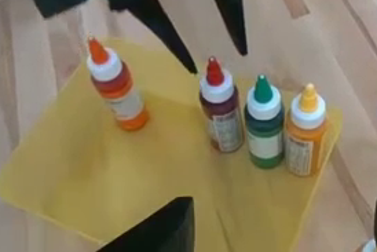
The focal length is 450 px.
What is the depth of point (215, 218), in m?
0.415
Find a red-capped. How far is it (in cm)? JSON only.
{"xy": [218, 106], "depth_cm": 38.0}
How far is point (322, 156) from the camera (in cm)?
42.3
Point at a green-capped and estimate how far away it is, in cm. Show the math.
Position in the image: (264, 122)
Opposite edges: (245, 122), (283, 122)
Size in pixels = 283 - 245 = 38 px
True size ≈ 3.1 cm
Distance = focal length · true size / size in pixels = 450 · 3.1 / 38 = 36.7 cm
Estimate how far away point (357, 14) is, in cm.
52.9
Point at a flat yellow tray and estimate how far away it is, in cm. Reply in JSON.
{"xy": [128, 179], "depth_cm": 43.9}
